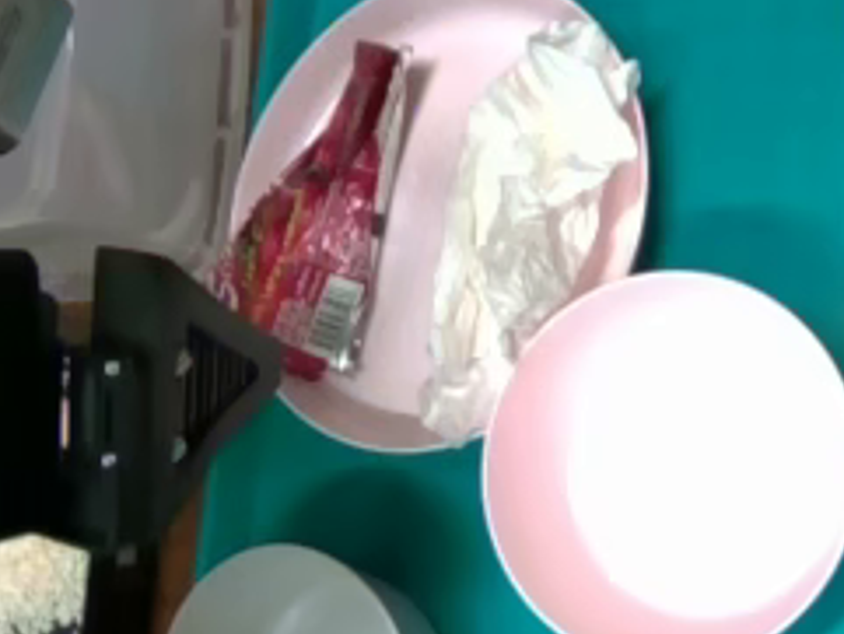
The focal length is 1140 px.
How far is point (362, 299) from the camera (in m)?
0.453
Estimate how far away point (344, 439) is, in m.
0.429
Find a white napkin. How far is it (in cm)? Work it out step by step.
Position in the image: (548, 131)
Edges: (422, 417), (599, 32)
Apparent span = √((599 - 422)² + (417 - 32)²) = 424 px
Real span ≈ 14.8 cm
Depth = focal length × real span / apparent span = 1140 × 14.8 / 424 = 39.8 cm
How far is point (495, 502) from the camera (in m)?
0.367
